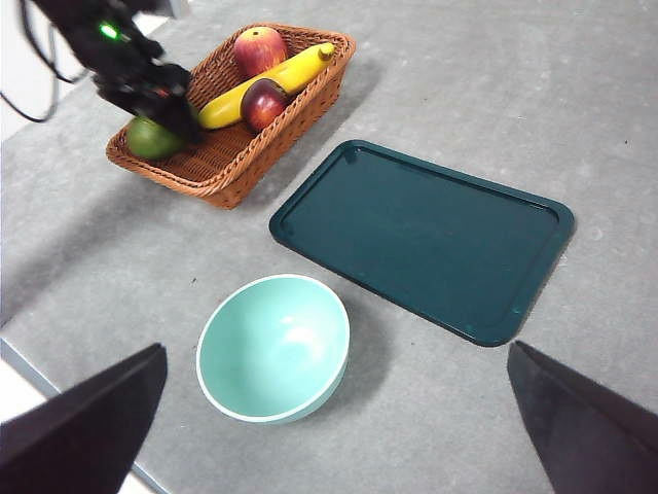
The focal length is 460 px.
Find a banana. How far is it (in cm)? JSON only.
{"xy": [301, 70], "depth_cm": 56.4}
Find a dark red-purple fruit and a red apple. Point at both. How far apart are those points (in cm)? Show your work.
Dark red-purple fruit: at (265, 102), depth: about 53.4 cm
Red apple: at (259, 47), depth: about 58.7 cm
Difference in the image plane: about 8.6 cm
Depth difference = 58.7 - 53.4 = 5.3 cm
Total distance = sqrt(difference in the image plane^2 + depth difference^2) = sqrt(8.6^2 + 5.3^2) = 10.1 cm
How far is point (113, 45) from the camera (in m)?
0.445
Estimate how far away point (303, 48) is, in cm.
61.7
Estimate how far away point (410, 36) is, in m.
0.670
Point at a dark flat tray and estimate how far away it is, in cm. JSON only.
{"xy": [423, 236], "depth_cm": 44.6}
